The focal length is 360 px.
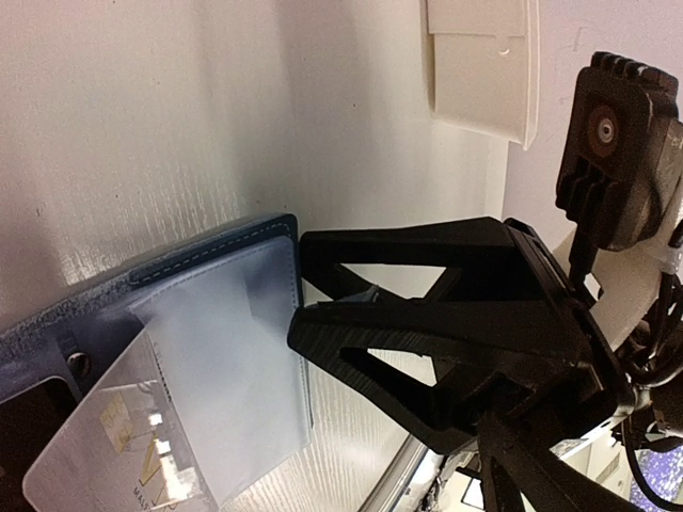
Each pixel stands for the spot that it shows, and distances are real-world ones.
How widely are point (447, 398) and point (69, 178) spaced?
12.5 centimetres

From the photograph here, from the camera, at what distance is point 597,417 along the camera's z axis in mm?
79

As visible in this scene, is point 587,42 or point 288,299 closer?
point 288,299

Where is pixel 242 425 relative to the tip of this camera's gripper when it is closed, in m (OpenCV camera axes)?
(-0.033, 0.012, 0.029)

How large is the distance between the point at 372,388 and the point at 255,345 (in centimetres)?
4.2

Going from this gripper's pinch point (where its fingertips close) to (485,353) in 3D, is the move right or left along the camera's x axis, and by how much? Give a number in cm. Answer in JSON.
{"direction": "right", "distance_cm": 4.0}

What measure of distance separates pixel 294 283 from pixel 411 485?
463mm

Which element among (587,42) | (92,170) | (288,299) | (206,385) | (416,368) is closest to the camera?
(92,170)

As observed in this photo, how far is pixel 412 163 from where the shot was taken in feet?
0.674

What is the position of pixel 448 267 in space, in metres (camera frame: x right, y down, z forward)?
(0.043, 0.006, 0.129)

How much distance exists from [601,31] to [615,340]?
1.875ft

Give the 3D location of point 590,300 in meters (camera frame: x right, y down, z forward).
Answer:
(0.095, 0.018, 0.109)

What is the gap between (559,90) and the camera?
473mm

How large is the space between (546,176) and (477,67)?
47.0 centimetres

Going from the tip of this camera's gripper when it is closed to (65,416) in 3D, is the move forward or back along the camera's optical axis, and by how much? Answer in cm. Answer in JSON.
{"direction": "back", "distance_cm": 3.4}

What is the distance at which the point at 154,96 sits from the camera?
0.074 m

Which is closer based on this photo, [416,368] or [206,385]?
[206,385]

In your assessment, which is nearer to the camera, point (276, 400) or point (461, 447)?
point (461, 447)

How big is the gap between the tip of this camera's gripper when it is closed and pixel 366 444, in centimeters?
19.2

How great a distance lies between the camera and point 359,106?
0.147 m

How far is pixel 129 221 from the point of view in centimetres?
7.7

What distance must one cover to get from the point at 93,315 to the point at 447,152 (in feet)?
0.828

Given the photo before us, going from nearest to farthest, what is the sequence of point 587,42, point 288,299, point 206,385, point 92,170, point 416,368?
point 92,170, point 206,385, point 288,299, point 416,368, point 587,42

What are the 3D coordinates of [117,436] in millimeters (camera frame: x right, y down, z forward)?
(-49, 43, 66)

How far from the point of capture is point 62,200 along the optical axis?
0.204 ft

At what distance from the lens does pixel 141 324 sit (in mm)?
81

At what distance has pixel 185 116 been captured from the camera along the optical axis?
0.273ft
